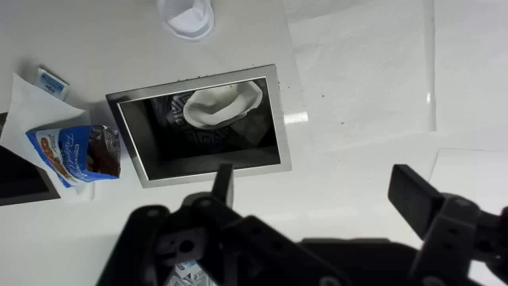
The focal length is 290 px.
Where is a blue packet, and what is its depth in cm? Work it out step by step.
Position in the image: (78, 150)
Opposite edges: (71, 127), (77, 184)
Span in the image = sqrt((77 - 71)^2 + (184 - 127)^2) = 57 px
Real span: about 9.7 cm
Distance = focal length * real span / span in the image = 290 * 9.7 / 57 = 49.4 cm
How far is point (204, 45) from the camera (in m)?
0.440
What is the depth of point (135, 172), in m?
0.555
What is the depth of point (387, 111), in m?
0.455
